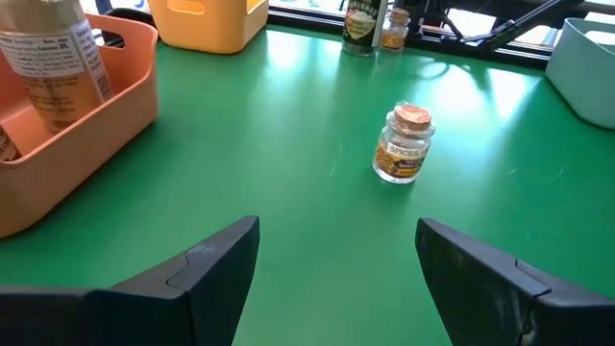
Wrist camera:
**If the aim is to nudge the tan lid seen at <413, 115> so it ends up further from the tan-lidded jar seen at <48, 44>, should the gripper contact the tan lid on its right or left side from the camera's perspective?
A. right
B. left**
B

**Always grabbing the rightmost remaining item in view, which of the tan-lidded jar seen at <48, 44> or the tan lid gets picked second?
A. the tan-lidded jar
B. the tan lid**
A

